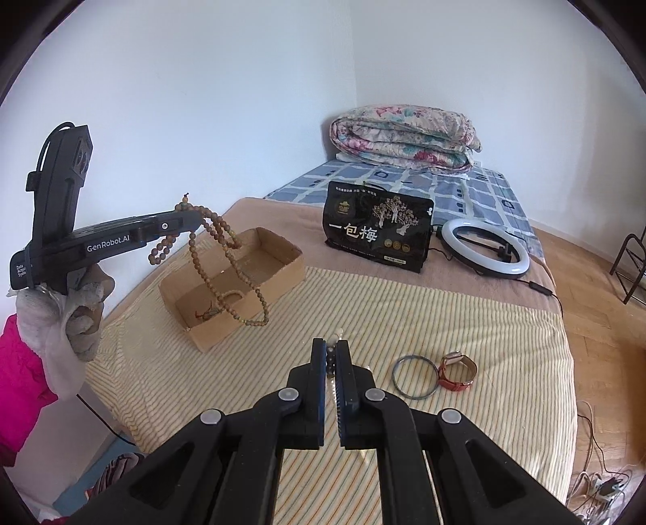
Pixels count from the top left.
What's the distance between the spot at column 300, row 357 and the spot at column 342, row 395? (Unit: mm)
293 mm.
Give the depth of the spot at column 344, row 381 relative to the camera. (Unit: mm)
88 mm.
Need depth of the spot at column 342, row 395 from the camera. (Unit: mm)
81 mm.
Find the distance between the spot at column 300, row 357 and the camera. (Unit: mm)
361 mm.
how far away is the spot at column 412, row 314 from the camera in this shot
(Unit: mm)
406 mm.
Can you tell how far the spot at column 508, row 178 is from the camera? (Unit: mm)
1193 mm.
